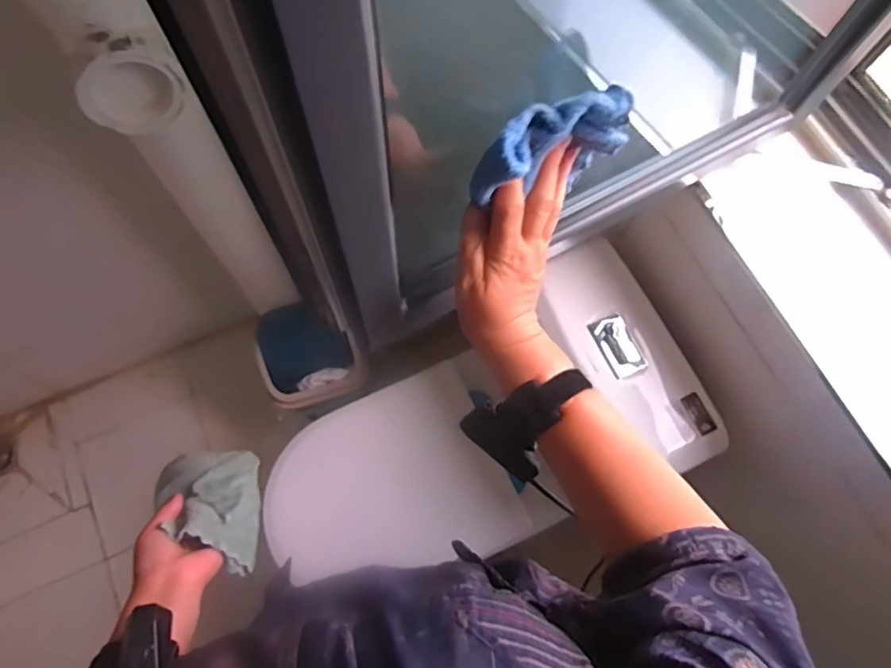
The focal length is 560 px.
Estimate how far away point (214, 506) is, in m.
0.55
